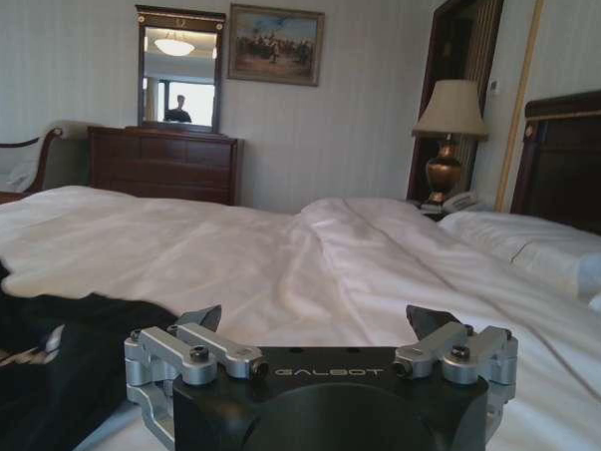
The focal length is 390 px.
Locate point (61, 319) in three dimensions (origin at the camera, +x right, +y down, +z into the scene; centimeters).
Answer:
(-31.9, 12.6, 51.4)

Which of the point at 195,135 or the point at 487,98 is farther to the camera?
the point at 195,135

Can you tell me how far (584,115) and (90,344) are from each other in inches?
71.06

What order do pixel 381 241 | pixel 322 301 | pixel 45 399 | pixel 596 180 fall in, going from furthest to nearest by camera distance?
pixel 596 180 → pixel 381 241 → pixel 322 301 → pixel 45 399

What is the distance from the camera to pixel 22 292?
64.7 centimetres

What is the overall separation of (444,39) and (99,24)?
9.632 feet

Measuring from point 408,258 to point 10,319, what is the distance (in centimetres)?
68.6

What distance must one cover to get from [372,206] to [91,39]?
3.112m

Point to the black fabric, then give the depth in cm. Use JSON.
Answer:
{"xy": [82, 380], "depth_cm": 38.5}

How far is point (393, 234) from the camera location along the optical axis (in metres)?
1.033

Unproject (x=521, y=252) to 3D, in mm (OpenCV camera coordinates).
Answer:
(701, 86, 1230)

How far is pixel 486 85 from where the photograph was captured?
2363 millimetres

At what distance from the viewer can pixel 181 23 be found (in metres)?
3.259

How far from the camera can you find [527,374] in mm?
424

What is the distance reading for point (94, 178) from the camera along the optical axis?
10.127ft

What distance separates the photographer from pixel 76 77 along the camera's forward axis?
10.984 feet

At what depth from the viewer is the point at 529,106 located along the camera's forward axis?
1.821 metres

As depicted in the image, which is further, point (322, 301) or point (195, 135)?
point (195, 135)
